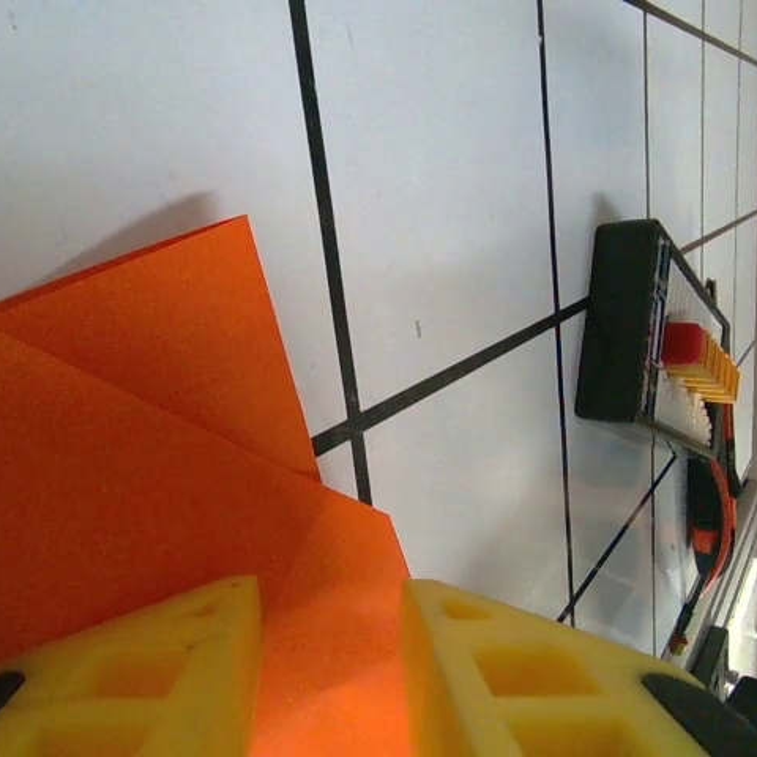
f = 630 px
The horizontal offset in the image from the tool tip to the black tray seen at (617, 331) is 9.6 centimeters to the right.
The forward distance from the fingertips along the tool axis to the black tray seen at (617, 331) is 12.1 centimeters.
